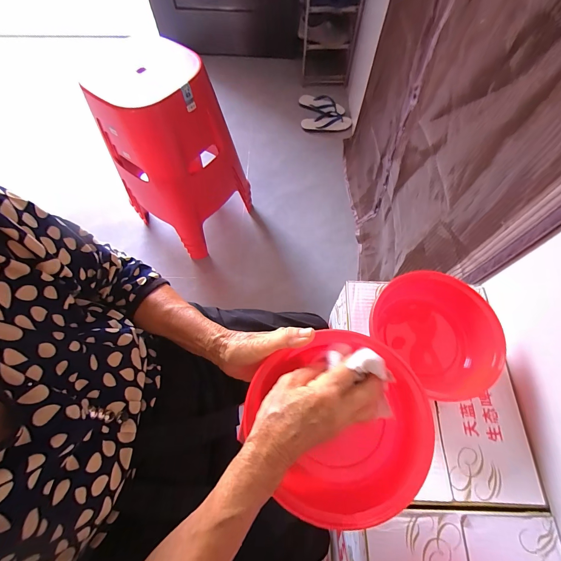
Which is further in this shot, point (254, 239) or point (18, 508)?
point (254, 239)

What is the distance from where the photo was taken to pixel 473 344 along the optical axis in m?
0.397

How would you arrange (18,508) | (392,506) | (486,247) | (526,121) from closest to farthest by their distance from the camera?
(18,508)
(392,506)
(526,121)
(486,247)

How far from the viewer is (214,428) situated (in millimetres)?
399

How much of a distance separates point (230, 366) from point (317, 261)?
889mm

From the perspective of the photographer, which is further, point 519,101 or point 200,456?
point 519,101

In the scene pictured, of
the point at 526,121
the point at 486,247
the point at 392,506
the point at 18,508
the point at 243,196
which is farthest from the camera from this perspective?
the point at 243,196

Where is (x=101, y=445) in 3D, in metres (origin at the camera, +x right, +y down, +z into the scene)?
(-0.162, 0.149, 0.263)

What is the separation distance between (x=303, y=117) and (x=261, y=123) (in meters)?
0.223

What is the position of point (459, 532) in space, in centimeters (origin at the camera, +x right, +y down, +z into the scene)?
(20.9, 29.4, 33.8)

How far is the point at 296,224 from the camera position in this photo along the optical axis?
125.1 centimetres

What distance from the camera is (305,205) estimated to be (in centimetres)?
130.0

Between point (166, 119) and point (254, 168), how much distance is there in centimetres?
73.3

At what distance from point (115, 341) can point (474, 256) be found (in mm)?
552

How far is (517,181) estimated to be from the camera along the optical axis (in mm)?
416

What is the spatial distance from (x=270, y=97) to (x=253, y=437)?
183.4 centimetres

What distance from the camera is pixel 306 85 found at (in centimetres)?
170.0

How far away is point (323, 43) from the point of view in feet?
4.964

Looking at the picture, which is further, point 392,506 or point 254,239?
point 254,239

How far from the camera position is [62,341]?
0.244 metres

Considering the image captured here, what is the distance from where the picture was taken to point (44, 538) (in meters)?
0.200

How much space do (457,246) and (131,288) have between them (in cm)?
55.0

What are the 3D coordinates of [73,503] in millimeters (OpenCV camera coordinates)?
(-161, 173, 225)
